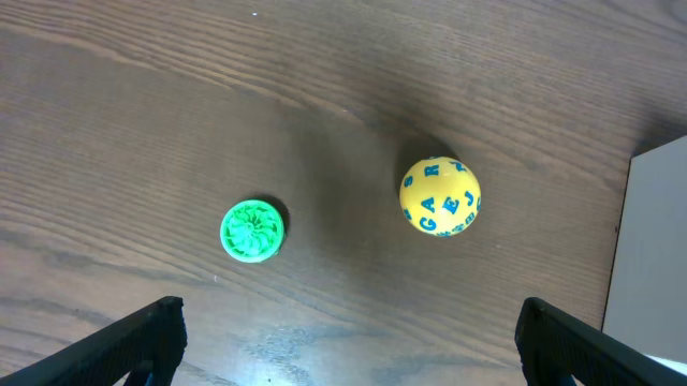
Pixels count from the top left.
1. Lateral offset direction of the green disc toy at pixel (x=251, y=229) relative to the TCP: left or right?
Left.
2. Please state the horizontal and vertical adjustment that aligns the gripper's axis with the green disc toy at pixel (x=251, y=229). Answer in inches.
3.0 inches left, then 3.2 inches down.
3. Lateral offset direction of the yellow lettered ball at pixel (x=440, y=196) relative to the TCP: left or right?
Right.
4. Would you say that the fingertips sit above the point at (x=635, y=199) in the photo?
No.
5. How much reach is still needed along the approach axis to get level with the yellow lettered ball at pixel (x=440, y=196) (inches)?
6.4 inches.
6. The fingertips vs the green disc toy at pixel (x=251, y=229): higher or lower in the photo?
Lower.
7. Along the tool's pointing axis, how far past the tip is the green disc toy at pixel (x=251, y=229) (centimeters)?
17.3 centimeters.
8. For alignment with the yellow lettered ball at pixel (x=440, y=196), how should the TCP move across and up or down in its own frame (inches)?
2.8 inches right, then 1.8 inches down.
